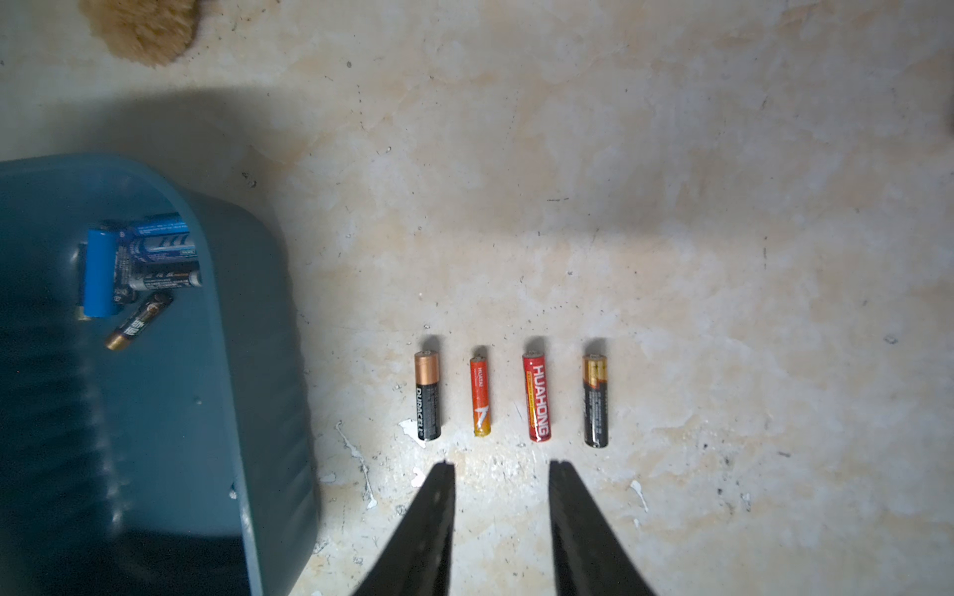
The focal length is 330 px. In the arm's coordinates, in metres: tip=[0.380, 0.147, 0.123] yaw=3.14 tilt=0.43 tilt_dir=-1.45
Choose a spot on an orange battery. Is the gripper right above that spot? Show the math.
Orange battery: at (478, 363)
Where the gripper would land: (504, 375)
Gap right in the picture ≈ -0.015 m
Gap up in the picture ≈ 0.009 m
Picture right, in the arm's axes = (cos(yaw), sin(yaw)) = (cos(3.14), sin(3.14)) = (-1.000, 0.002)
Picture up, in the arm's axes = (-sin(yaw), cos(yaw)) = (-0.002, -1.000)
Move = gap right * picture right + gap up * picture up = -0.015 * (-1.000, 0.002) + 0.009 * (-0.002, -1.000) = (0.015, -0.009) m
New position = tip + move = (0.380, 0.147) + (0.015, -0.009) = (0.395, 0.138) m
Length of the move = sqrt(0.015^2 + (-0.009)^2) = 0.017 m
Lined up (within 0.02 m)? 0.017 < 0.02, so yes
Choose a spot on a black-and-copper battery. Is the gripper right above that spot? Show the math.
Black-and-copper battery: at (425, 358)
Where the gripper would land: (504, 375)
Gap right in the picture ≈ -0.045 m
Gap up in the picture ≈ 0.012 m
Picture right, in the arm's axes = (cos(yaw), sin(yaw)) = (cos(3.14), sin(3.14)) = (-1.000, 0.002)
Picture up, in the arm's axes = (-sin(yaw), cos(yaw)) = (-0.002, -1.000)
Move = gap right * picture right + gap up * picture up = -0.045 * (-1.000, 0.002) + 0.012 * (-0.002, -1.000) = (0.045, -0.012) m
New position = tip + move = (0.380, 0.147) + (0.045, -0.012) = (0.425, 0.135) m
Length of the move = sqrt(0.045^2 + (-0.012)^2) = 0.047 m
Lined up (within 0.02 m)? 0.047 >= 0.02, so no
